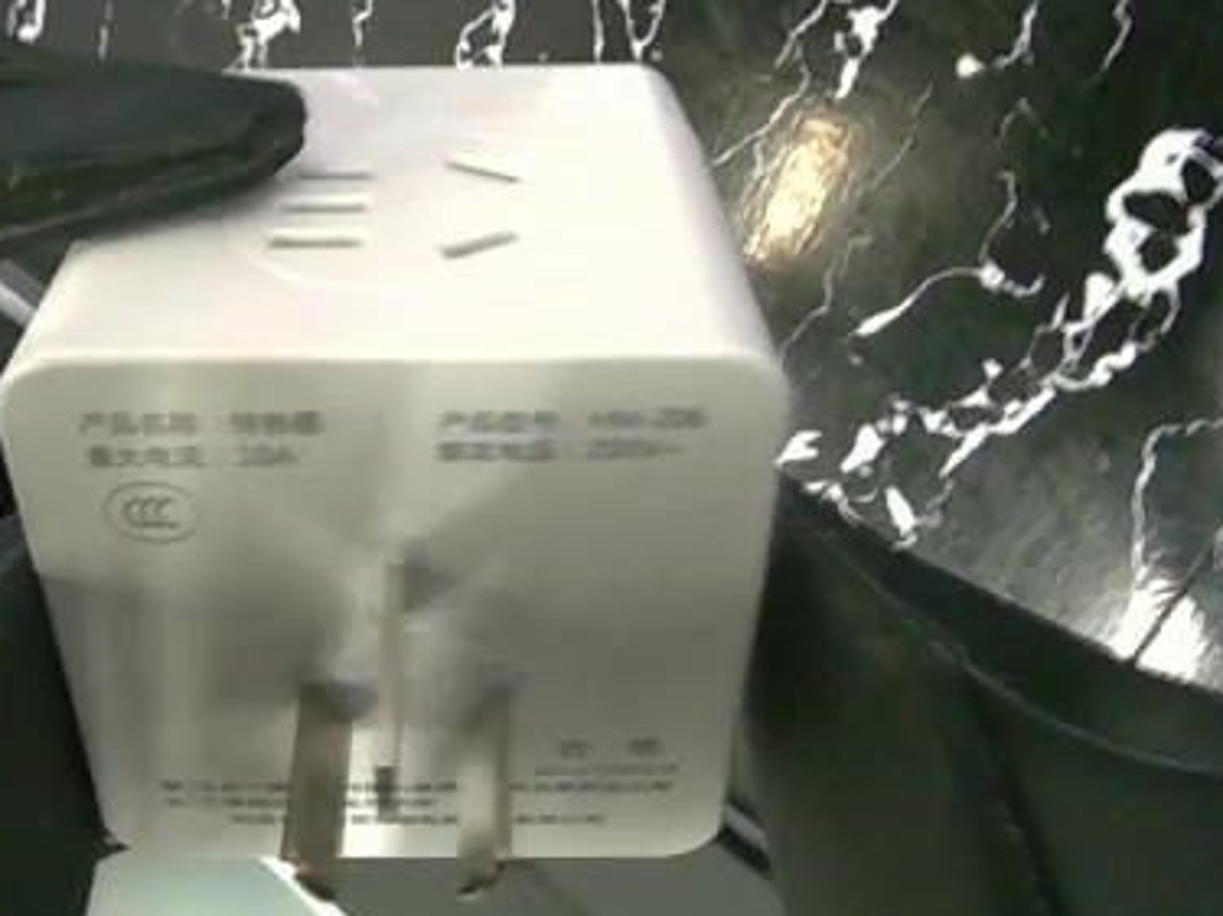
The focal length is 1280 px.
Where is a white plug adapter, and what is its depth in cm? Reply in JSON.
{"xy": [389, 444], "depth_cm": 9.4}
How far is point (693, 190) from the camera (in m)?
0.112
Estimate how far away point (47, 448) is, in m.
0.095
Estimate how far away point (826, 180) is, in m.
0.370
